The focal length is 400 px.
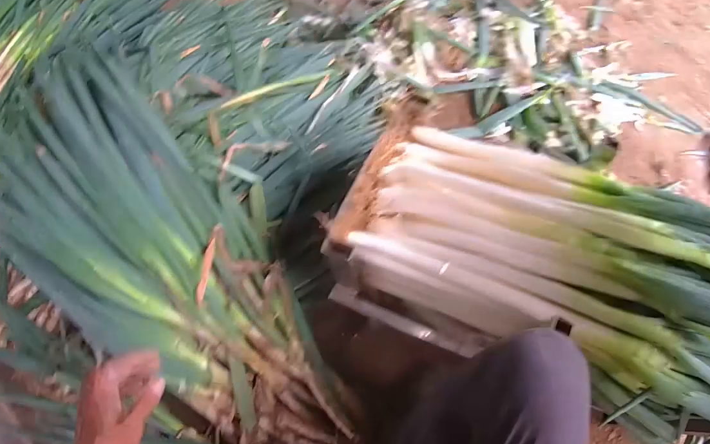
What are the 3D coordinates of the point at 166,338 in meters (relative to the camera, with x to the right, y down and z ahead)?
(-0.316, 0.175, 0.579)

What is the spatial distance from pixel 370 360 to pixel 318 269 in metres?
0.241

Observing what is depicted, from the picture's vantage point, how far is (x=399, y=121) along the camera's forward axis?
60.1 cm

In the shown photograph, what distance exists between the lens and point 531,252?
1.506 ft

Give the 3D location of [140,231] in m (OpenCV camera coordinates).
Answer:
(-0.348, 0.004, 0.574)

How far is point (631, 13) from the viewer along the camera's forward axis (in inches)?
56.86

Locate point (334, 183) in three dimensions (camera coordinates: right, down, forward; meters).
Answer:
(-0.041, -0.076, 0.776)

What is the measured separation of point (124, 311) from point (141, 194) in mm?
185

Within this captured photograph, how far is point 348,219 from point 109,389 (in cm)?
36.6

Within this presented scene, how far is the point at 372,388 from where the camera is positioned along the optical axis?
812 mm

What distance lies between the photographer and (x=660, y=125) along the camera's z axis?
1.017m

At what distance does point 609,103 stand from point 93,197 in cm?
131.9

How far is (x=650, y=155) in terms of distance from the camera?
0.946 metres

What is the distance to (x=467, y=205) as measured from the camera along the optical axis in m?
0.520

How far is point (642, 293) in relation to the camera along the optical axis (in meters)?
0.371

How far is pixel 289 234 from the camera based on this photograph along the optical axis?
718mm
